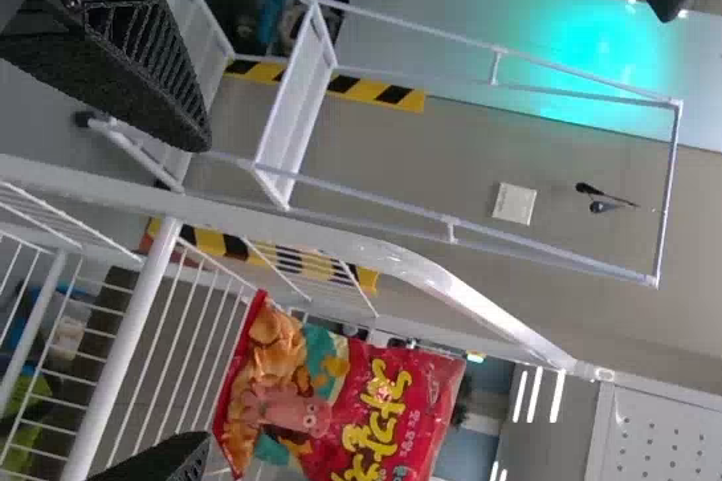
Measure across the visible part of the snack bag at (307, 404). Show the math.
Physical size: about 20.4 cm
Edges: (227, 377), (437, 448)
Size in the image = sqrt((437 - 227)^2 + (448 - 377)^2) = 222 px
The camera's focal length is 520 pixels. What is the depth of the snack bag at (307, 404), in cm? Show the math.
Depth = focal length * physical size / size in the image = 520 * 20.4 / 222 = 47.8 cm
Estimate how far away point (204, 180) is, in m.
1.754
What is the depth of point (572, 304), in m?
1.562
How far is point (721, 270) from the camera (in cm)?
155.3
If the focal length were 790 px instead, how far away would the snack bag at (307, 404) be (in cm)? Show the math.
Depth = focal length * physical size / size in the image = 790 * 20.4 / 222 = 72.6 cm
